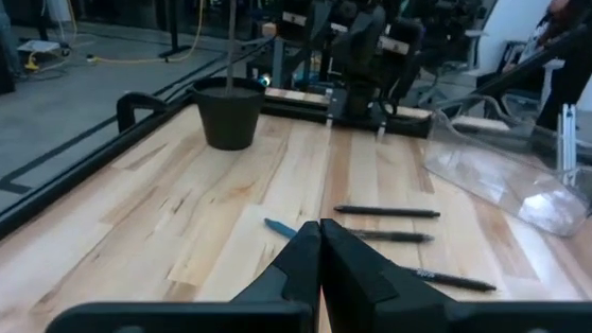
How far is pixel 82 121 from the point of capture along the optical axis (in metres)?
2.64

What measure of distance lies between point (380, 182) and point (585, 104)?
0.43m

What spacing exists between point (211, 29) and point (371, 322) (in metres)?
5.25

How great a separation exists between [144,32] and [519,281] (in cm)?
597.1

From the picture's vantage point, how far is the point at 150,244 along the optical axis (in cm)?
37.3

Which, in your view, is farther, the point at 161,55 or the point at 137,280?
the point at 161,55

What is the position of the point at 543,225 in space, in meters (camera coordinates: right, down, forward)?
(0.337, 0.080, 0.472)

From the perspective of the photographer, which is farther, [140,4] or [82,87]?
[140,4]

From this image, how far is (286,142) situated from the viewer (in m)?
0.64

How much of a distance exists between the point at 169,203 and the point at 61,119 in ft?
9.22

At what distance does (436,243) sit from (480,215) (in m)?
0.11

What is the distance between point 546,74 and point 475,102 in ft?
0.44

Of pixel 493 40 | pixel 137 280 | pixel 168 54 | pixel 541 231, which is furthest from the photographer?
pixel 168 54

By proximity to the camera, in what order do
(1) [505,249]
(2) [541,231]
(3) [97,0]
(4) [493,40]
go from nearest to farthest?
(1) [505,249] < (2) [541,231] < (4) [493,40] < (3) [97,0]

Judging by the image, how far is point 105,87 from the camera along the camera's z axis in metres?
3.37

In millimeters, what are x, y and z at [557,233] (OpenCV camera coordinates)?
(350, 90, 464)

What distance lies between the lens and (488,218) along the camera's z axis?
19.12 inches

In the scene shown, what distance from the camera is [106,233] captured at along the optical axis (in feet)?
1.25

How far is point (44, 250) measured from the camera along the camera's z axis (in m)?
0.35

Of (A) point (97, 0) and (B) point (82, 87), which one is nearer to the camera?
(B) point (82, 87)

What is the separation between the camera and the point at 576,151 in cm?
60.3

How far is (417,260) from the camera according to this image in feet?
1.30

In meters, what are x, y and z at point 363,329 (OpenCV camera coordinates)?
(0.013, 0.030, 0.064)
